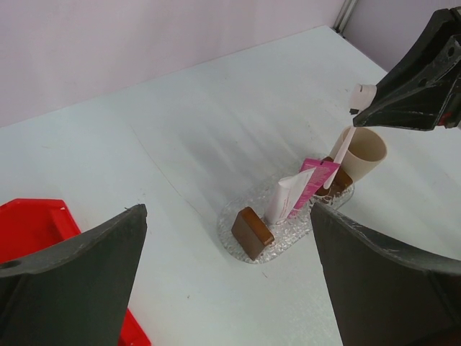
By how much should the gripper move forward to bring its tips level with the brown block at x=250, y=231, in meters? 0.103 meters
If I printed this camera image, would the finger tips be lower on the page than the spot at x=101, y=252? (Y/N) N
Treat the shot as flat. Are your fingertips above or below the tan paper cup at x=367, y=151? below
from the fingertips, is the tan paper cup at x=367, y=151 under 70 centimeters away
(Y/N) Y
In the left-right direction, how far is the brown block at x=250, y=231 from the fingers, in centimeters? 2.6 centimeters to the right
